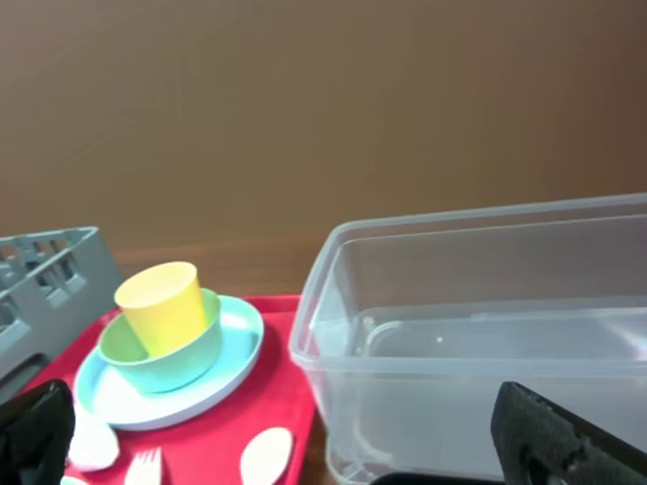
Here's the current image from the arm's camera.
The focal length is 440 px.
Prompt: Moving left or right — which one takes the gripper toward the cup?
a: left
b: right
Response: a: left

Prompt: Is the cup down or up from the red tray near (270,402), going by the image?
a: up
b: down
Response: a: up

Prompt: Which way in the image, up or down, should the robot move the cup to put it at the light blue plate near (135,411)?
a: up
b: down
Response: b: down

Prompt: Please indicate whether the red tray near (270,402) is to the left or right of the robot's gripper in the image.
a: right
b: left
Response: b: left

